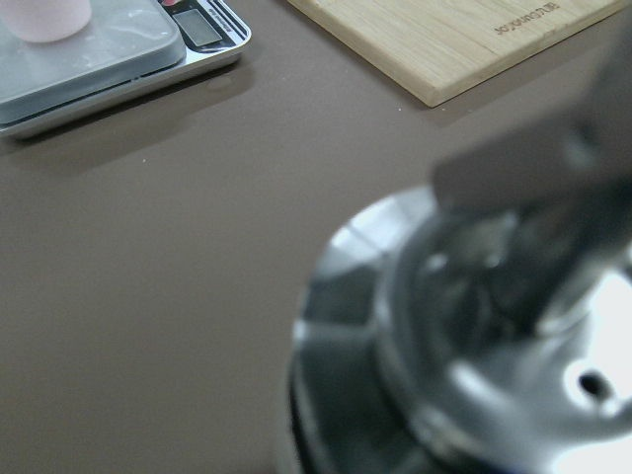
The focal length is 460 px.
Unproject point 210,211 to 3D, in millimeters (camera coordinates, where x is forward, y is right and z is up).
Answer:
(276, -64, 14)

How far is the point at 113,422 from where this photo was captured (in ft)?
0.676

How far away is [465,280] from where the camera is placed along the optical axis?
164 mm

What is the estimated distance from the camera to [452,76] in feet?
1.049

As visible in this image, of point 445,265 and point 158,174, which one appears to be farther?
point 158,174

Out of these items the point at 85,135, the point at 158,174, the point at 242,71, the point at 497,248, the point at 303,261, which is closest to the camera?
the point at 497,248

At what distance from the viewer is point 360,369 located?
0.163 meters

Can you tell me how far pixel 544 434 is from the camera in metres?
0.142

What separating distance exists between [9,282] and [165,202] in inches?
3.72

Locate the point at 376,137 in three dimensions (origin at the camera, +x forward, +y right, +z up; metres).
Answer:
(0.309, 0.040, 0.066)

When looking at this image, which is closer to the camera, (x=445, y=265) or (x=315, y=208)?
(x=445, y=265)

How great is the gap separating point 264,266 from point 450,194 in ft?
0.402

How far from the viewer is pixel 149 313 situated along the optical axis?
238mm

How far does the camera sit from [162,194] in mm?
286

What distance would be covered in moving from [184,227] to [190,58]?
0.465 feet

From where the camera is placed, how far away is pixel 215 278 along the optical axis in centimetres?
24.8

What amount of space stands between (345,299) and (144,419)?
0.107m

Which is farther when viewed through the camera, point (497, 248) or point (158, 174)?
point (158, 174)

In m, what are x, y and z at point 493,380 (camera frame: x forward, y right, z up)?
(0.153, 0.059, -0.049)

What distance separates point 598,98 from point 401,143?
201 millimetres

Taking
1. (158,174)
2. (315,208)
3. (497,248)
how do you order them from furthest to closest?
(158,174)
(315,208)
(497,248)

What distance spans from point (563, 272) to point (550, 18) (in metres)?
0.306

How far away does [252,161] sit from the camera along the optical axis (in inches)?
11.82
